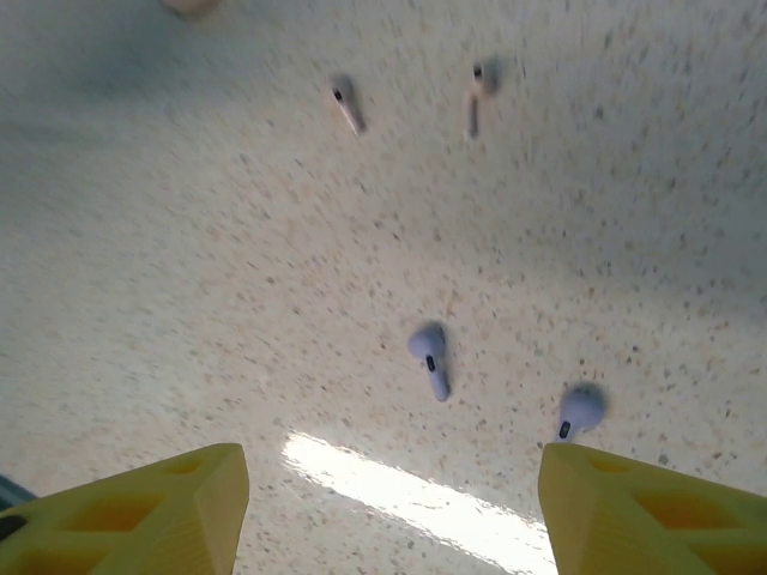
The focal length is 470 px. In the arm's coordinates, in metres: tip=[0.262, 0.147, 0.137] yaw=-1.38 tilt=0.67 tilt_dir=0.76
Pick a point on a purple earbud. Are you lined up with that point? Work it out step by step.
Purple earbud: pixel (584, 406)
Spot straight below the gripper: (502, 392)
Error right in the picture ≈ 0.034 m
Error up in the picture ≈ -0.004 m
Picture right, in the arm's axes = (cos(yaw), sin(yaw)) = (cos(-1.38), sin(-1.38)) = (0.190, -0.982)
Picture up, in the arm's axes = (-sin(yaw), cos(yaw)) = (0.982, 0.190)
Move = error right × picture right + error up × picture up = 0.034 × (0.190, -0.982) + (-0.004) × (0.982, 0.190) = (0.003, -0.034) m
Goal = tip + move = (0.262, 0.147) + (0.003, -0.034) = (0.265, 0.113) m
Distance to move = √(0.003² + (-0.034)²) = 0.034 m
Lined up (within 0.02 m)? 0.034 ≥ 0.02, so no
